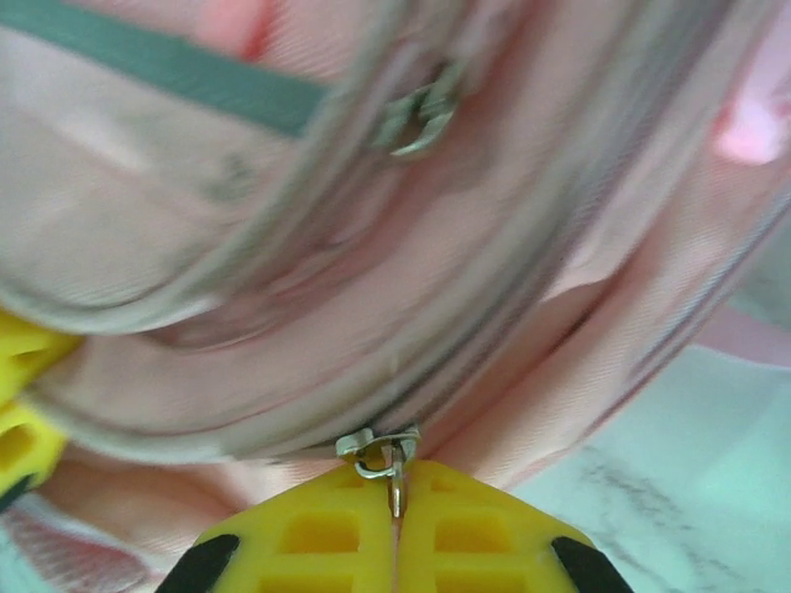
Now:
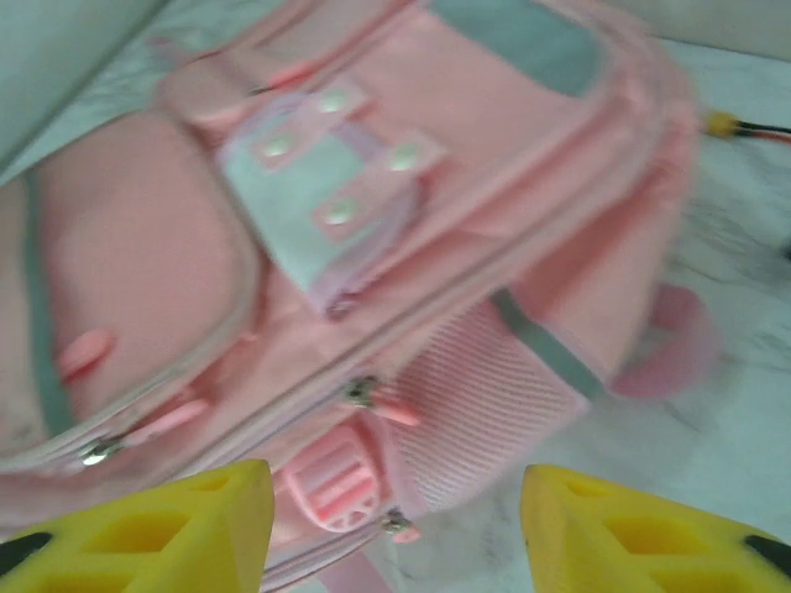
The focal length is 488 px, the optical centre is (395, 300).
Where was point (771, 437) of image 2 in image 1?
out of view
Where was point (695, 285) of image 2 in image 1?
out of view
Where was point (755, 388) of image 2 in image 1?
out of view
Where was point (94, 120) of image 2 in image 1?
out of view
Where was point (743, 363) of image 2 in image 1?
out of view
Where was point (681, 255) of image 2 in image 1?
out of view
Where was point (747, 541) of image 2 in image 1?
on the gripper
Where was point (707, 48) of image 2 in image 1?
out of view
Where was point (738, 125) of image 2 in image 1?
out of view
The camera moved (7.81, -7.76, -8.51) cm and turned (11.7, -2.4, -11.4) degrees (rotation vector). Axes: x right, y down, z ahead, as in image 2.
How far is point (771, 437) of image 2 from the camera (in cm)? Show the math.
Same point in image 1: out of view, so can't triangulate
Depth by eye ≈ 24.1 cm
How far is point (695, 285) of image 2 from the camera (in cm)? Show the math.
Same point in image 1: out of view, so can't triangulate
Depth by eye ≈ 28.1 cm
